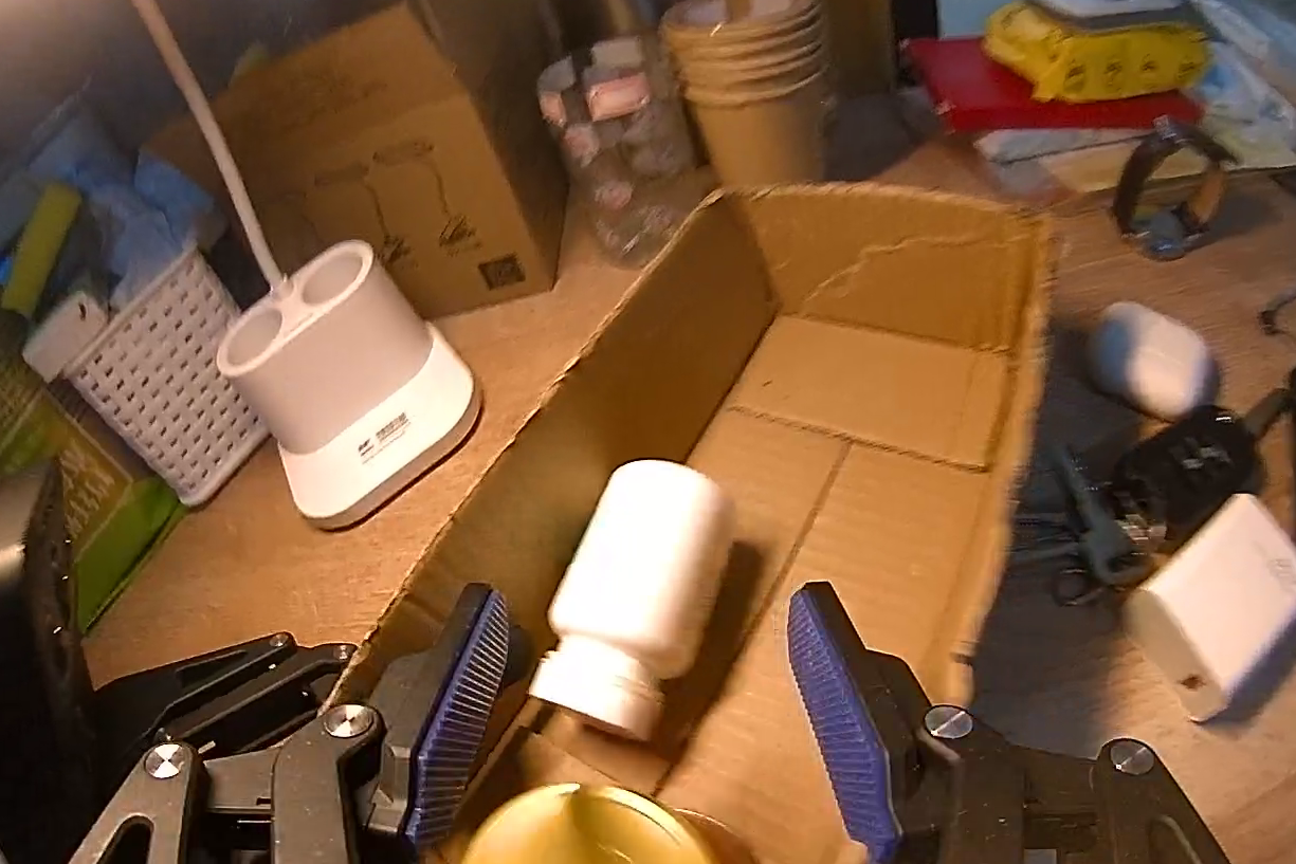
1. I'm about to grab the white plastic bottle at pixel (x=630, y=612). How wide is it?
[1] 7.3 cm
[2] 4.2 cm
2
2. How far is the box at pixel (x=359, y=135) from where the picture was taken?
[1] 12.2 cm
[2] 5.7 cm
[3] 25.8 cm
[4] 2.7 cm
3
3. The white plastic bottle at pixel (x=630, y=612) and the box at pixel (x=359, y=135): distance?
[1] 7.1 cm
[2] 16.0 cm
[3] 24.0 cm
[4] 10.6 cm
3
